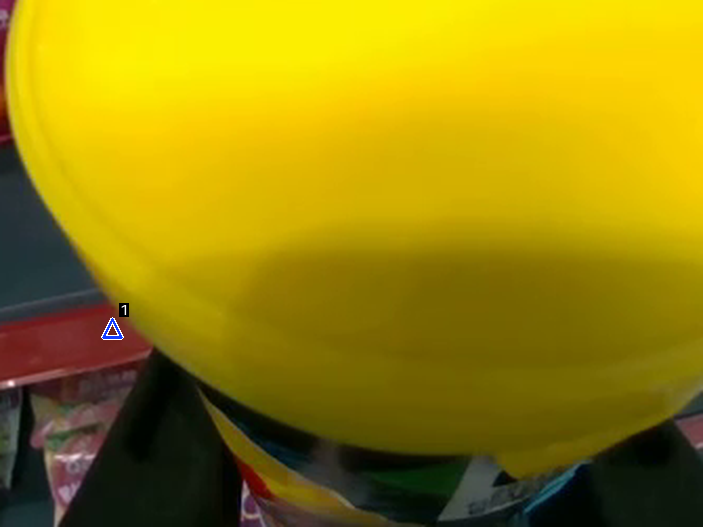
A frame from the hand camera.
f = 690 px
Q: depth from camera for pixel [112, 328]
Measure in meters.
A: Depth: 0.393 metres.
